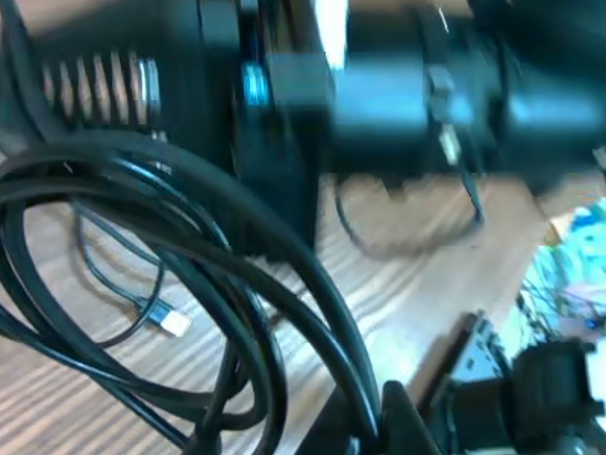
What's the distance to point x=550, y=220 from the camera position (centimetres)?
Answer: 85.4
What's the distance to point x=205, y=96 from the camera position (centimetres)?
Answer: 13.0
What's the distance to point x=173, y=454 from the camera position (centimetres)?
Answer: 30.3
What's the distance to point x=155, y=275 from the camera position (centimetres)?
Answer: 33.5
What's the distance to point x=12, y=425 from the camera position (centimetres)?
Answer: 26.2
What's the distance to point x=356, y=414 from the camera position (centimetres)?
Answer: 7.5
What's the distance from my viewpoint to point x=120, y=73 (centimetres)?
Answer: 13.2
